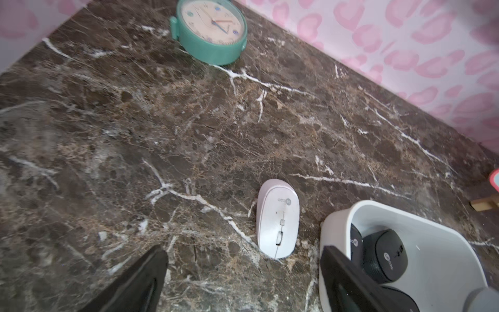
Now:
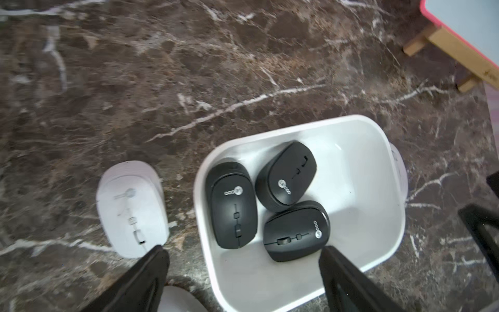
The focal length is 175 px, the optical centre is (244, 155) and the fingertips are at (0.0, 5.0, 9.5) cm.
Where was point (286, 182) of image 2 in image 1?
[389, 257]
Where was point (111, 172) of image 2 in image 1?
[274, 182]
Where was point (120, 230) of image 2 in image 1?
[272, 225]
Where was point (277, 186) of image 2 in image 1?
[382, 257]
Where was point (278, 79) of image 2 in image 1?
[379, 179]
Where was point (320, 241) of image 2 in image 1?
out of view
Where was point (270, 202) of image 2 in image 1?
[373, 268]
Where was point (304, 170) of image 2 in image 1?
[400, 257]
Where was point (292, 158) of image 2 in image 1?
[392, 241]
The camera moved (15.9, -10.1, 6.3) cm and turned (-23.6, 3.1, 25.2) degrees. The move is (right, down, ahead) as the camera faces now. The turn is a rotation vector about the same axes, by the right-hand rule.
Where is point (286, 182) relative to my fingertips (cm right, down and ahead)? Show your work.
In image 1: (389, 257)
Lens distortion: small
Corrected for the turn = (389, 257) rotated by (23.6, -3.1, -25.2) degrees = (376, 116)
Parallax in x = 376 − 286 = 90 px
Pixels from centre = 376 − 244 = 132 px
Depth = (focal length × move right − pixels from centre × move ahead) ÷ parallax = (175 × 15.9 − 132 × 6.3) ÷ 90 = (2782.5 − 831.6) ÷ 90 = 1950.9 ÷ 90 = 21.7 cm
Right of the camera = (x − centre x) × depth ÷ focal length = (286 − 244) × 21.7 ÷ 175 = 5.2 cm
Down from the camera = (y − centre y) × depth ÷ focal length = (182 − 155) × 21.7 ÷ 175 = 3.3 cm
Offset = (right, down, depth) − fingertips = (5.2, 3.3, 21.7) − (0.0, 5.0, 9.5) = (5.2, -1.7, 12.2) cm
Between the fingers? no
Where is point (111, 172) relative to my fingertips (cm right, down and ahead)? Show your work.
In image 1: (274, 182)
Lens distortion: small
Corrected for the turn = (274, 182) rotated by (23.6, -3.1, -25.2) degrees = (258, 97)
Parallax in x = 258 − 111 = 147 px
Pixels from centre = 258 − 244 = 14 px
Depth = (focal length × move right − pixels from centre × move ahead) ÷ parallax = (175 × 15.9 − 14 × 6.3) ÷ 147 = (2782.5 − 88.2) ÷ 147 = 2694.3 ÷ 147 = 18.3 cm
Right of the camera = (x − centre x) × depth ÷ focal length = (111 − 244) × 18.3 ÷ 175 = -13.9 cm
Down from the camera = (y − centre y) × depth ÷ focal length = (172 − 155) × 18.3 ÷ 175 = 1.8 cm
Offset = (right, down, depth) − fingertips = (-13.9, 1.8, 18.3) − (0.0, 5.0, 9.5) = (-13.9, -3.2, 8.8) cm
Between the fingers? no
